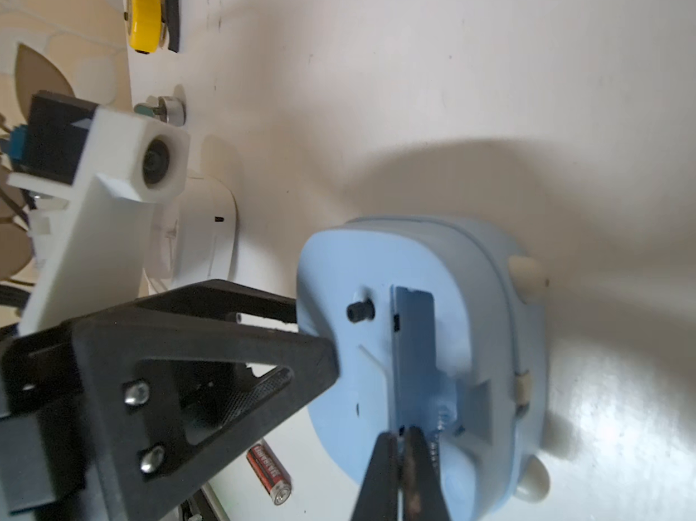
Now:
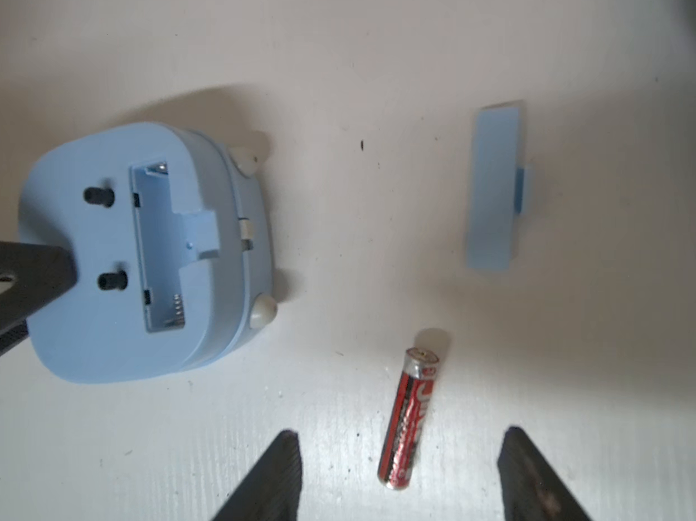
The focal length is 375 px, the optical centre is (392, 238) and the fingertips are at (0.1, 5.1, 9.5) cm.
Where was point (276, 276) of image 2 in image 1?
[548, 421]
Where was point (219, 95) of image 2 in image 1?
[498, 148]
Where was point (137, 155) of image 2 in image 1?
[400, 274]
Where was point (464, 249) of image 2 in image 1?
out of view
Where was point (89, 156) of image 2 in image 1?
[352, 256]
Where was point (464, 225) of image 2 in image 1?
out of view
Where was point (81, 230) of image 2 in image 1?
[343, 340]
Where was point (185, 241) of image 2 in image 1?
[445, 401]
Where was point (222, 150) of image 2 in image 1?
[501, 271]
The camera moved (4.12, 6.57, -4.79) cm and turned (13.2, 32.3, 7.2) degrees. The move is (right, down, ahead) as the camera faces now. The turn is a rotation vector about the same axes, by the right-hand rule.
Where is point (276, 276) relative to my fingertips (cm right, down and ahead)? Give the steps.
In image 1: (548, 421)
Lens distortion: small
With the camera's turn undone = (548, 421) rotated by (-13.2, -32.3, -7.2) degrees = (362, 512)
Parallax in y = 512 − 276 = 236 px
Pixels from centre = 512 − 238 = 274 px
Depth = (focal length × move down − pixels from centre × move ahead) / parallax = (375 × 6.57 − 274 × (-4.79)) / 236 = (2463.75 − (-1312.46)) / 236 = 3776.21 / 236 = 16.0 cm
Right of the camera = (x − centre x) × depth / focal length = (276 − 392) × 16.0 / 375 = -4.9 cm
Down from the camera = (y − centre y) × depth / focal length = (276 − 238) × 16.0 / 375 = 1.6 cm
From the fingertips = (right, down, depth) − fingertips = (-4.9, 1.6, 16.0) − (0.1, 5.1, 9.5) = (-5.0, -3.5, 6.5) cm
Would the fingertips close on that exact spot? no
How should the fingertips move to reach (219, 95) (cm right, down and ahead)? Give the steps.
In image 1: (498, 148)
Lens distortion: small
With the camera's turn undone = (498, 148) rotated by (-13.2, -32.3, -7.2) degrees = (274, 239)
Parallax in y = 239 − 95 = 144 px
Pixels from centre = 239 − 238 = 1 px
Depth = (focal length × move down − pixels from centre × move ahead) / parallax = (375 × 6.57 − 1 × (-4.79)) / 144 = (2463.75 − (-4.79)) / 144 = 2468.54 / 144 = 17.1 cm
Right of the camera ≈ -7.9 cm
Down from the camera ≈ -6.1 cm
From the fingertips = (right, down, depth) − fingertips = (-7.9, -6.1, 17.1) − (0.1, 5.1, 9.5) = (-8.0, -11.2, 7.6) cm
Would the fingertips close on that exact spot? no
